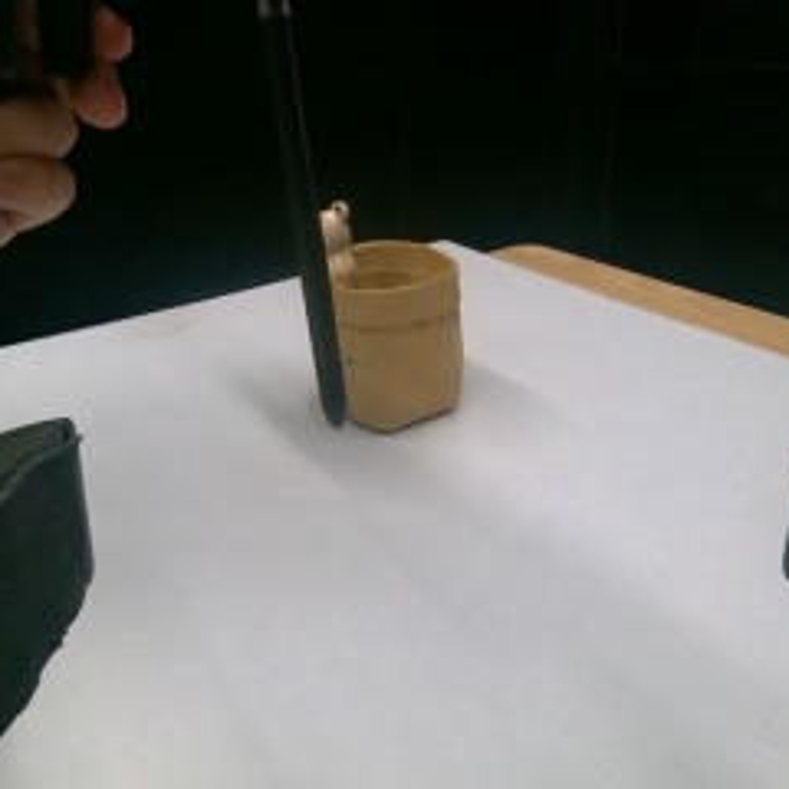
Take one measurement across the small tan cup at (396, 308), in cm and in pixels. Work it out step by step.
True span ≈ 10.0 cm
Edges: (393, 240), (403, 424)
Span in the image = √((403 − 393)² + (424 − 240)²) = 184 px
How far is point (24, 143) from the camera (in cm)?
21.3
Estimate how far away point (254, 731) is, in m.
0.214
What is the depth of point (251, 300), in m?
0.554
